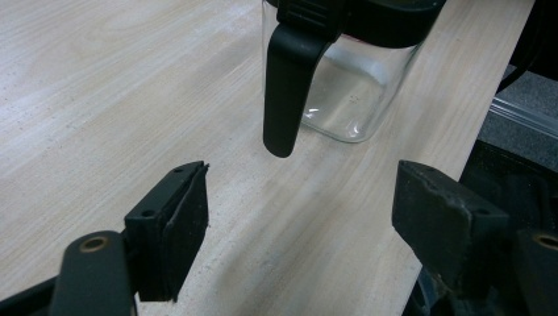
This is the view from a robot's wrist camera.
The spot at [504, 262] appears at a camera distance of 6.5 cm.
distance from the spot at [462, 128] to the spot at [504, 262] is roughly 13.6 cm
The distance between the lens and the spot at [230, 88] is 18.7 cm.
The spot at [287, 79] appears at a camera distance of 10.7 cm.
Along the camera's viewing axis, the spot at [462, 128] is 17.8 cm out.
The depth of the spot at [57, 37] is 20.7 cm.
From the lens, the spot at [244, 30] is about 22.0 cm away.
The depth of the spot at [146, 108] is 17.5 cm.
